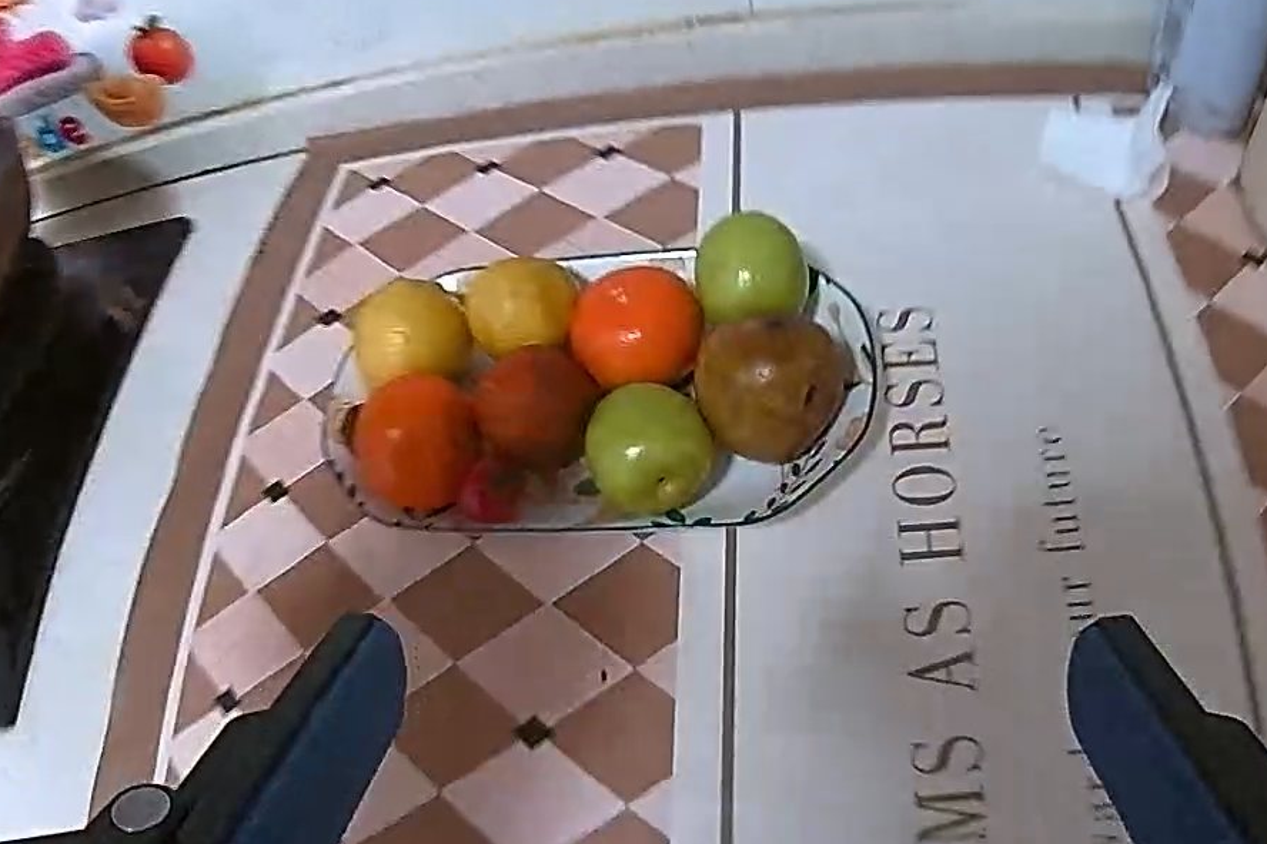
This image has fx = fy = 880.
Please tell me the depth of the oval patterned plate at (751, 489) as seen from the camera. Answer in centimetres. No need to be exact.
~39 cm
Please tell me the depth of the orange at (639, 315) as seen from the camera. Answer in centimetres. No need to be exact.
~40 cm
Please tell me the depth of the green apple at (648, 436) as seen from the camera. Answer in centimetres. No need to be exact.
~36 cm
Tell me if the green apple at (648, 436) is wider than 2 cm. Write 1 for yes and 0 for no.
1
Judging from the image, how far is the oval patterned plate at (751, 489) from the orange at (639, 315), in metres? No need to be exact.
~0.09 m
